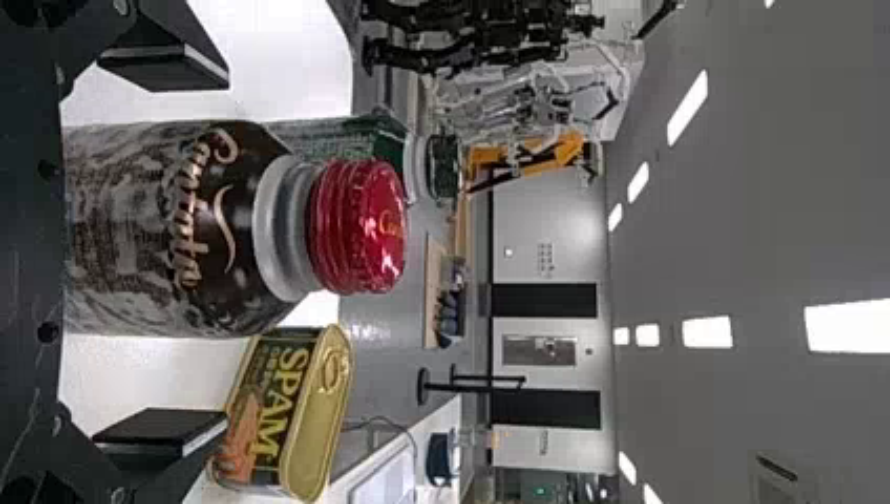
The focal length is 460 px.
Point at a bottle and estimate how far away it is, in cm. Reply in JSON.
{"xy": [217, 227], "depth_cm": 11.2}
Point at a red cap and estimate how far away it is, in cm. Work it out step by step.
Pixel: (357, 225)
Edge pixels: (353, 163), (361, 291)
Apparent size = sqrt((361 - 353)^2 + (291 - 163)^2) = 128 px
Physical size ≈ 3.5 cm
Depth = focal length * physical size / apparent size = 460 * 3.5 / 128 = 12.6 cm
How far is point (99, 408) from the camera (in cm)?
18.2
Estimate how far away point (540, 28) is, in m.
2.369
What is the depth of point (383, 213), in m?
0.127
